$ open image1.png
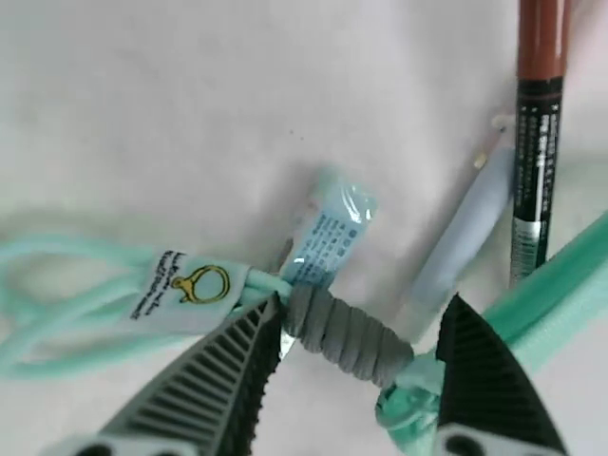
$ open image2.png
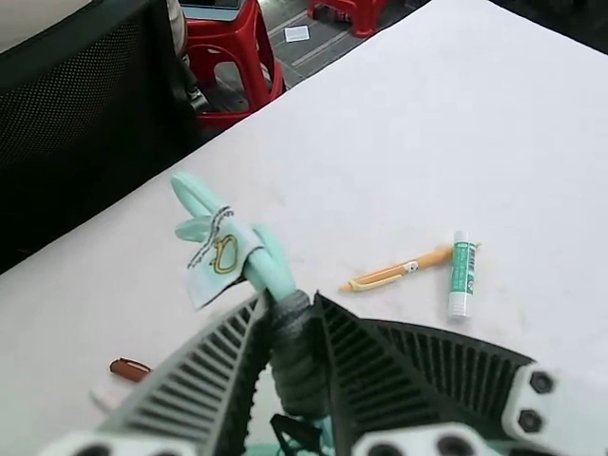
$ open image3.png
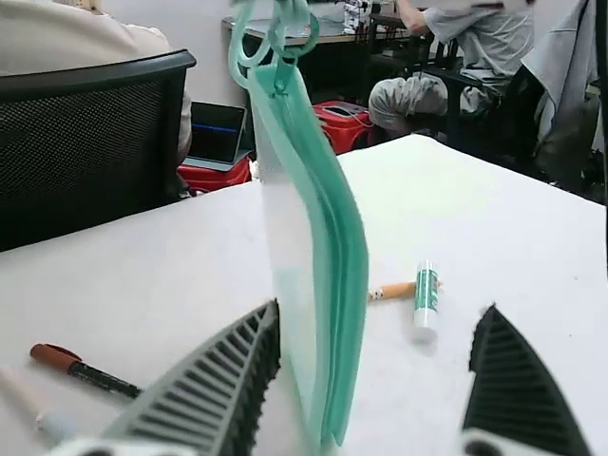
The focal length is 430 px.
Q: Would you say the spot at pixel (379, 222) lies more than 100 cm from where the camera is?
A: No
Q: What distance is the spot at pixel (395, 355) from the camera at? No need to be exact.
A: 37 cm
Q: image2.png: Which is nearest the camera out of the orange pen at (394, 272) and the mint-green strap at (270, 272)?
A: The mint-green strap
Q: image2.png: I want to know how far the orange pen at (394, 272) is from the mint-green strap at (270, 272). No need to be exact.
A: 31 cm
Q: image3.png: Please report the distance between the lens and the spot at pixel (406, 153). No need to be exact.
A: 72 cm
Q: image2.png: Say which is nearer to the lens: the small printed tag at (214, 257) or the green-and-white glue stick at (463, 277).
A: The small printed tag
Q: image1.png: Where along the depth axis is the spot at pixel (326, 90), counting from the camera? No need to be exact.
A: 15 cm
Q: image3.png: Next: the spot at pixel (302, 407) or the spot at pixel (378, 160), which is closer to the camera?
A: The spot at pixel (302, 407)
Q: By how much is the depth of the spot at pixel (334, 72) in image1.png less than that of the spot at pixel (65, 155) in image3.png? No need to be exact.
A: 41 cm
